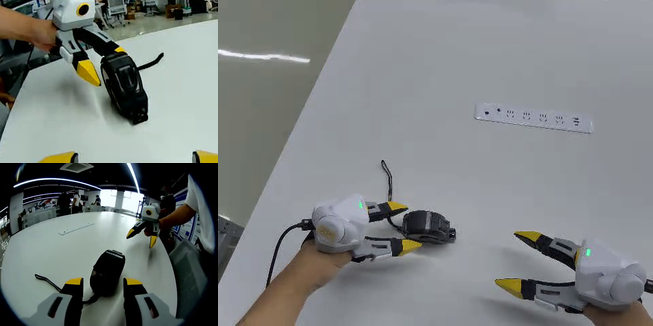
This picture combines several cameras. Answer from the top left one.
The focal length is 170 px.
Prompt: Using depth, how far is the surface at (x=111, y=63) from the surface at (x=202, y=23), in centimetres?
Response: 61 cm

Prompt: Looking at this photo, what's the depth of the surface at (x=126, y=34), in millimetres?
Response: 3360 mm

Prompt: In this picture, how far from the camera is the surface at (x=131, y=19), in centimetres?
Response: 452 cm

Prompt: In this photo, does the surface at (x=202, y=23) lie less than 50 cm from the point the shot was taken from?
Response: nope

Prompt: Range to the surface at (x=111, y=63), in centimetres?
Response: 23 cm

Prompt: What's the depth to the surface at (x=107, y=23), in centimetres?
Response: 438 cm

